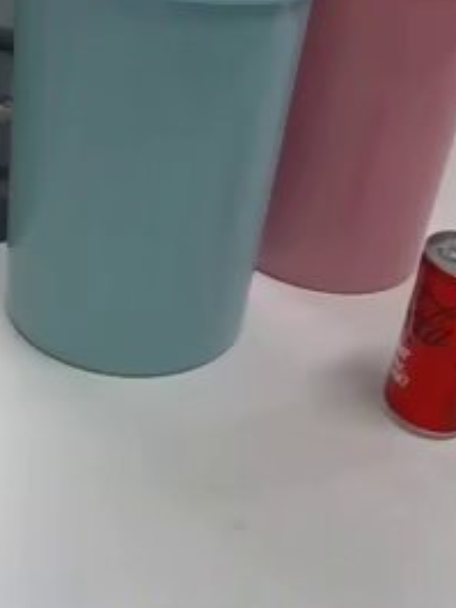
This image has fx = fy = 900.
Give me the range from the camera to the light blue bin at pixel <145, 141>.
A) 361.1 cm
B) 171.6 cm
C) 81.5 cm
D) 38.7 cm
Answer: D) 38.7 cm
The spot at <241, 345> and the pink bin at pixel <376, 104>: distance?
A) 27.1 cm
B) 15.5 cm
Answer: B) 15.5 cm
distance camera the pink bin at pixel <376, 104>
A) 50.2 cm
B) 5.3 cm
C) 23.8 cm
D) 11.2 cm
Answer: A) 50.2 cm
